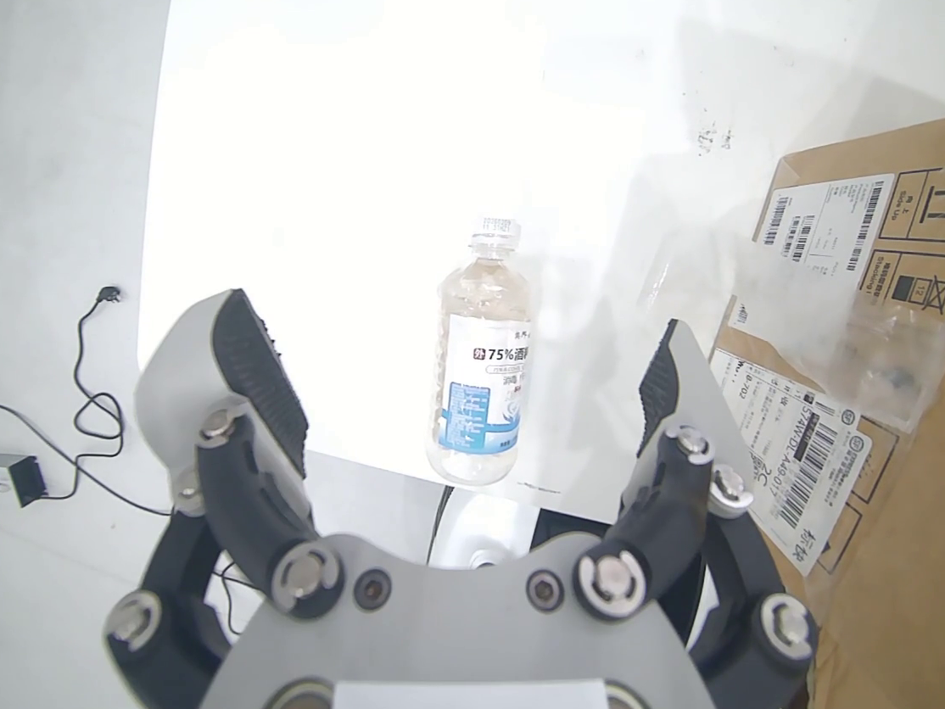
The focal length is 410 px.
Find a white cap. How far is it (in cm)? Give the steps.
Position in the image: (490, 230)
Edge pixels: (474, 228), (519, 235)
Size in the image = sqrt((519 - 474)**2 + (235 - 228)**2) = 46 px
Actual size ~ 3.1 cm
Distance from the camera = focal length * actual size / size in the image = 410 * 3.1 / 46 = 27.6 cm
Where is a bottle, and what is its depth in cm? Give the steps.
Position in the image: (483, 348)
Edge pixels: (472, 485), (492, 217)
Size in the image = sqrt((492 - 472)**2 + (485 - 217)**2) = 269 px
Actual size ~ 18.2 cm
Distance from the camera = focal length * actual size / size in the image = 410 * 18.2 / 269 = 27.7 cm
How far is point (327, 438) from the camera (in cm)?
34.4
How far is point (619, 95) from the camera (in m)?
0.280
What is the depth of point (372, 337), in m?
0.326
